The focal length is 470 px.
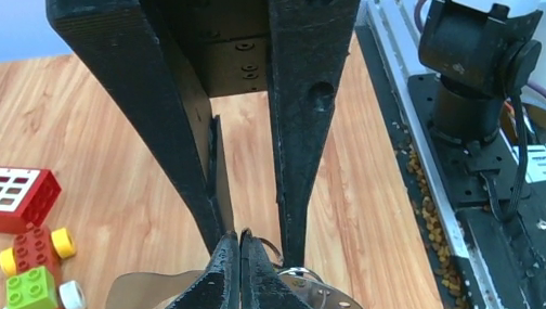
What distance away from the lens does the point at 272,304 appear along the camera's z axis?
90mm

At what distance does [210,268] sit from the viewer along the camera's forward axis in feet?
0.367

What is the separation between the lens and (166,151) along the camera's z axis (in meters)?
0.141

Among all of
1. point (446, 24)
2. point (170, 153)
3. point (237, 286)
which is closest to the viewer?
point (237, 286)

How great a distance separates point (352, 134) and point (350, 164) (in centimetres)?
4.5

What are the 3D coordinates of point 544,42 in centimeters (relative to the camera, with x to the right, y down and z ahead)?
(33.7, -13.8, 61.2)

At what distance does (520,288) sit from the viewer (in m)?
0.370

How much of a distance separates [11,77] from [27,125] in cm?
13.6

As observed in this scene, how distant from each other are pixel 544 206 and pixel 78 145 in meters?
0.487

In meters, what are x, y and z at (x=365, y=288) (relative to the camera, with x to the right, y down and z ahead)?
(0.075, 0.110, 0.380)

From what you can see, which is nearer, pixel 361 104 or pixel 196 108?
pixel 196 108

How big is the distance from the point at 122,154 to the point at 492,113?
38.5 cm

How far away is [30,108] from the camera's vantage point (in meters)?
0.606

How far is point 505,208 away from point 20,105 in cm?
58.8

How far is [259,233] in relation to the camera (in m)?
0.430

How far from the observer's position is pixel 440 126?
1.593ft

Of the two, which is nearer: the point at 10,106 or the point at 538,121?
the point at 538,121

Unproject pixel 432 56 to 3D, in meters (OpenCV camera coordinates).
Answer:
(0.139, -0.085, 0.428)

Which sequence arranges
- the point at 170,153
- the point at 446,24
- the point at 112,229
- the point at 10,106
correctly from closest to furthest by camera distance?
the point at 170,153 → the point at 446,24 → the point at 112,229 → the point at 10,106

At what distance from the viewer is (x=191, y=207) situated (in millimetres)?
154

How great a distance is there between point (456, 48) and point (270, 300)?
1.218ft

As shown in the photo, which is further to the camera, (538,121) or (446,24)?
(538,121)

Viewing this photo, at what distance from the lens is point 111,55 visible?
0.114m
